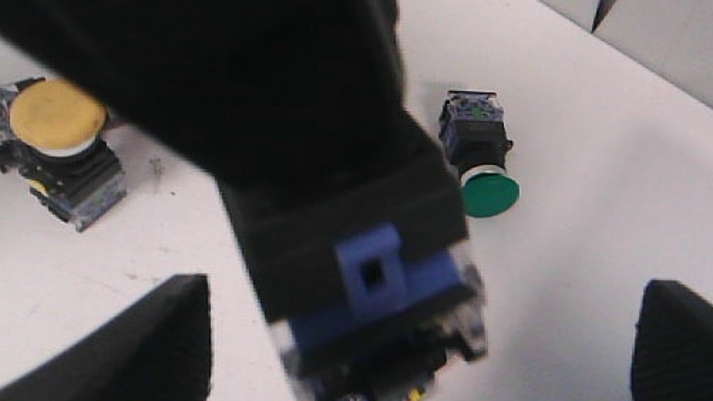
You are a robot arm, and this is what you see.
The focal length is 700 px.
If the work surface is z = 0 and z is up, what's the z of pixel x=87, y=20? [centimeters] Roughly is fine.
30
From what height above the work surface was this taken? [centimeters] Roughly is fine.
36
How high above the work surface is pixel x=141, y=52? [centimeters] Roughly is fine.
30
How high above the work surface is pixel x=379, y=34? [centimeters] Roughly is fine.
29
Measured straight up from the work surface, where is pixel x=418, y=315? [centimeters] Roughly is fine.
25
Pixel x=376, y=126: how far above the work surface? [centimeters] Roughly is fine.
28
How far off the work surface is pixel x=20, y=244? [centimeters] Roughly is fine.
0
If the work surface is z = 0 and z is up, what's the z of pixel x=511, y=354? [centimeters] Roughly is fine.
0
